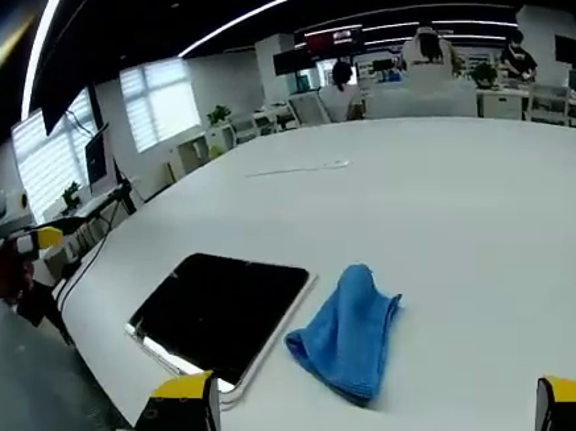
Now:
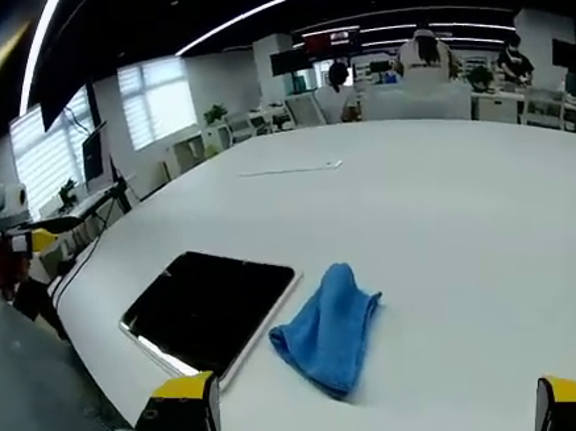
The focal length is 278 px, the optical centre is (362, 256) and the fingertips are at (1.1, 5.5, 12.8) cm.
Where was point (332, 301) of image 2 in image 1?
[351, 304]
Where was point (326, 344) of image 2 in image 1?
[346, 349]
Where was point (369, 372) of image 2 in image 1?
[391, 377]
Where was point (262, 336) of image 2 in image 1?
[278, 341]
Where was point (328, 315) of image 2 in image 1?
[347, 319]
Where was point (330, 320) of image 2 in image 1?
[349, 323]
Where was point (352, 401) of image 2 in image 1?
[374, 407]
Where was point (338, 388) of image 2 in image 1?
[360, 394]
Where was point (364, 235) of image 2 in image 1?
[377, 234]
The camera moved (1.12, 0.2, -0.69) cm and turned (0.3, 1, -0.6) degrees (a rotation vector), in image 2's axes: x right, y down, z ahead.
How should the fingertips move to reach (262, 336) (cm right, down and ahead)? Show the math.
In image 1: (278, 341)
Lens distortion: too large to triangulate
Depth ~ 22.8 cm
Right of the camera ~ -8.9 cm
Down from the camera ~ 7.2 cm
Offset = (right, down, depth) - fingertips = (-8.9, 7.2, 22.8) - (1.1, 5.5, 12.8) = (-10.0, 1.7, 10.0) cm
Between the fingers? no
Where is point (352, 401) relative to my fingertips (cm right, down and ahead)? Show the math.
In image 1: (374, 407)
Lens distortion: too large to triangulate
Depth ~ 17.2 cm
Right of the camera ~ -0.7 cm
Down from the camera ~ 10.0 cm
Offset = (right, down, depth) - fingertips = (-0.7, 10.0, 17.2) - (1.1, 5.5, 12.8) = (-1.8, 4.5, 4.4) cm
Between the fingers? no
